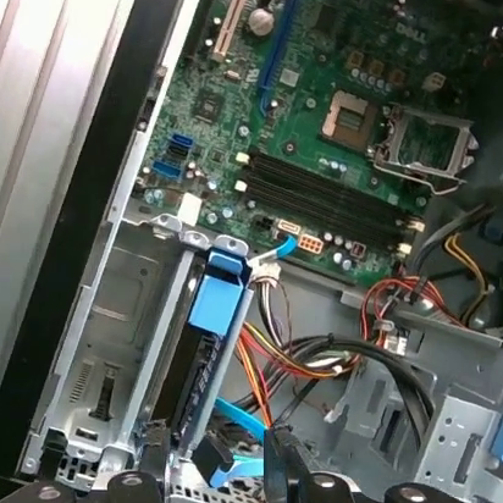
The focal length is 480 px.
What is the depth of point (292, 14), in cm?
37.0
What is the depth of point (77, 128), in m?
0.38
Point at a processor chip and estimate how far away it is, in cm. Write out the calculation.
Pixel: (349, 122)
Edges: (342, 144), (359, 97)
Size in the image = sqrt((359 - 342)**2 + (144 - 97)**2) = 50 px
Physical size ~ 4.0 cm
Depth = focal length * physical size / size in the image = 480 * 4.0 / 50 = 38.4 cm
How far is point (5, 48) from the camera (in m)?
0.38
